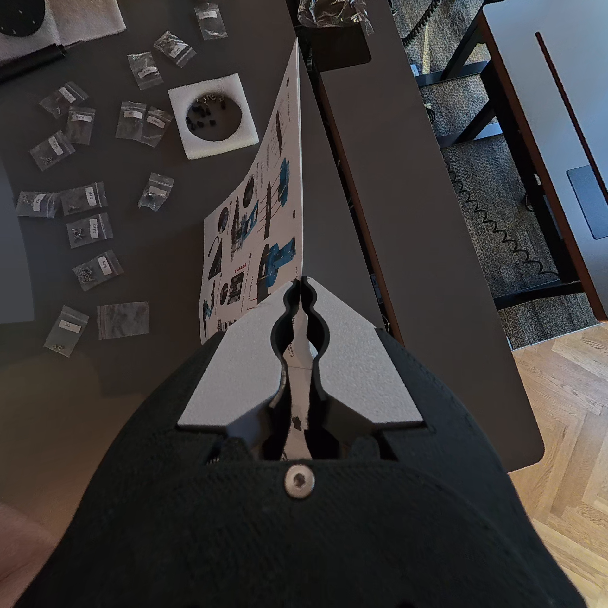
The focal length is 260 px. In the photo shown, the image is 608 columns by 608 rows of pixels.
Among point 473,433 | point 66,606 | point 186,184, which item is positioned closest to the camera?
point 66,606

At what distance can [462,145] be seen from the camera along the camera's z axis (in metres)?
1.582

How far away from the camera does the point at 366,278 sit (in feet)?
1.296

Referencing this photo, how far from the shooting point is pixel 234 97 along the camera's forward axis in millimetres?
412

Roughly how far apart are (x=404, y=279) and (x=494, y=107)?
3.788 ft

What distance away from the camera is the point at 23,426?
35.0 cm

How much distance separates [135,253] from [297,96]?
343 millimetres

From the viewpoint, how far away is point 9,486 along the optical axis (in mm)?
341

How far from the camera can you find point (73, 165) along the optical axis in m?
0.396

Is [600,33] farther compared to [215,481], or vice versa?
[600,33]

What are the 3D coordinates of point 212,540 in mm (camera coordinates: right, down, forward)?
(-15, 40, 43)

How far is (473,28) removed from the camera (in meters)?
1.357

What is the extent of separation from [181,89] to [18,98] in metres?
0.260

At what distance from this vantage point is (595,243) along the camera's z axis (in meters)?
0.822

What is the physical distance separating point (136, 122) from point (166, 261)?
0.237 meters

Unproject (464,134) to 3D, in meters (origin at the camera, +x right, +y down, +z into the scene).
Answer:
(0.968, -1.024, 1.537)

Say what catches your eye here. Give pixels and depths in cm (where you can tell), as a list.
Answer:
- coiled black cable (487, 220)
- grey desk (559, 108): 89.8 cm

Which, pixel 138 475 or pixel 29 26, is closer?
pixel 138 475
